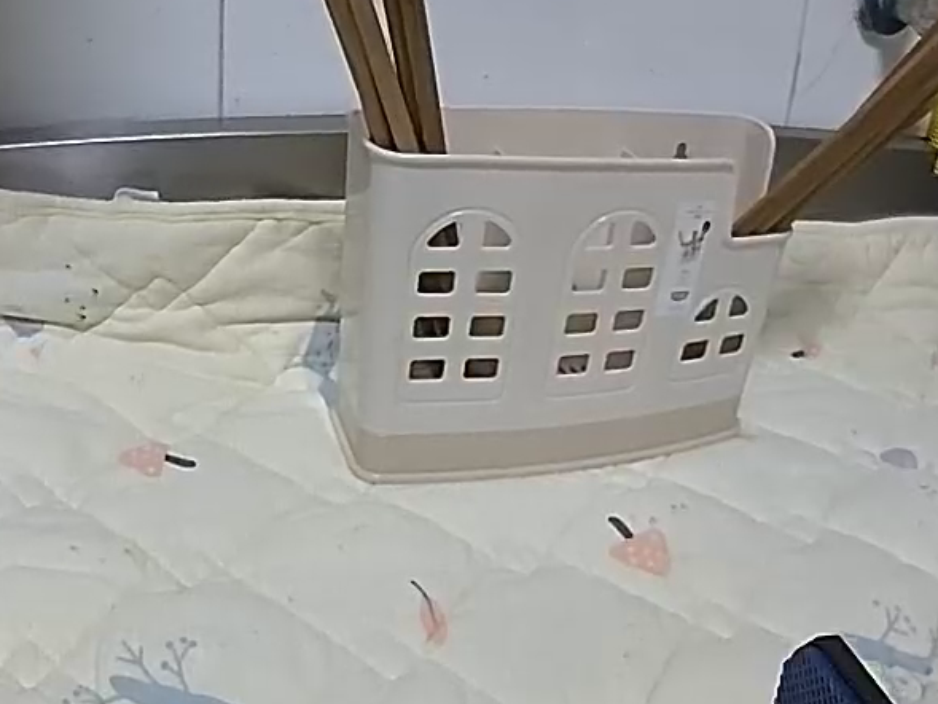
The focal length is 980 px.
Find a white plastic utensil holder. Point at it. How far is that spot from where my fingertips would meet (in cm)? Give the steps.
Where the fingertips would meet: pixel (380, 624), depth ~ 13.1 cm
White plastic utensil holder: pixel (553, 292), depth ~ 38.0 cm
Forward = object depth - fingertip depth = 38.0 - 13.1 = 24.9 cm
Right of the fingertips ~ 6.7 cm
Down from the fingertips ~ -6.5 cm
Straight-line distance = sqrt(forward**2 + right**2 + down**2) = sqrt(24.9**2 + 6.7**2 + (-6.5)**2) = 26.6 cm
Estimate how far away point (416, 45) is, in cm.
30.6
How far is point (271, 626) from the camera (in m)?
0.334
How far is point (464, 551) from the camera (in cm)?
37.6
